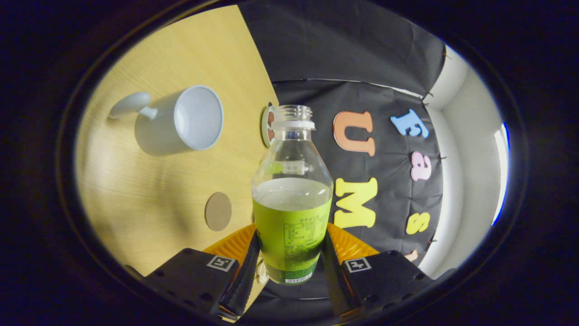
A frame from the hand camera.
distant one of the round brown coaster @ column 218, row 211, the point at column 311, row 88:
the point at column 311, row 88
distant one of the point at column 242, row 266, the point at column 338, row 123:
the point at column 338, row 123
distant one of the point at column 182, row 155, the point at column 281, row 239:
the point at column 182, row 155
distant one of the point at column 249, row 257, the point at column 395, row 97:
the point at column 395, row 97
dist the point at column 311, row 88 to the round brown coaster @ column 218, row 211:
101 cm
